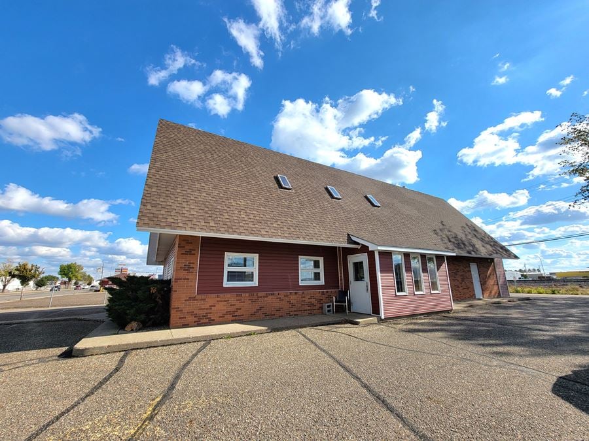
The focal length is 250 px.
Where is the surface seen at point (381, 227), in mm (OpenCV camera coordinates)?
(4073, 336, 11688)

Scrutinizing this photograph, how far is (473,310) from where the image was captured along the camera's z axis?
37.7 ft

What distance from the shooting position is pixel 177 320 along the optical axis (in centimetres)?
739

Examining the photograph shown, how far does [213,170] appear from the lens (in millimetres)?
10023

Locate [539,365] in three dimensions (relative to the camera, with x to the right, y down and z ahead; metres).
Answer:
(4.61, 2.73, 4.71)

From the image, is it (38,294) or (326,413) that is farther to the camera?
(38,294)

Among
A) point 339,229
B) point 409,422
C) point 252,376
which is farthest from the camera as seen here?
point 339,229

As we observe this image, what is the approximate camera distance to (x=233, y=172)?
34.8 ft

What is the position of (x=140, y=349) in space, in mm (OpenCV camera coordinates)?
(-3547, 2967, 5770)

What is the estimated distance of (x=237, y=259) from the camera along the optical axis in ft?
28.7

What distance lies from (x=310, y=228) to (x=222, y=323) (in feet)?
14.8

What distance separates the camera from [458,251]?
1334 centimetres

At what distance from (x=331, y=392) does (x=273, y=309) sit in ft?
17.9

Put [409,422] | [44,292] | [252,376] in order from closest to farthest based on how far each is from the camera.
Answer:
[409,422] → [252,376] → [44,292]

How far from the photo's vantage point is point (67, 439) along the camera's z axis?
2.65 meters

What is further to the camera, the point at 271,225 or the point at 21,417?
the point at 271,225

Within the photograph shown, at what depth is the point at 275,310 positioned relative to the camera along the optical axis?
8914 millimetres

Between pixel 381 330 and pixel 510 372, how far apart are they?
139 inches

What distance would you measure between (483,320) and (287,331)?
7.19m

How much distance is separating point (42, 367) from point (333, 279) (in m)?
8.52

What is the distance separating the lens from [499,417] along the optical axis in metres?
3.03

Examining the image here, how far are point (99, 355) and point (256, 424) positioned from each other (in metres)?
4.54

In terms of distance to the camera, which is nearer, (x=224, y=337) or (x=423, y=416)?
(x=423, y=416)
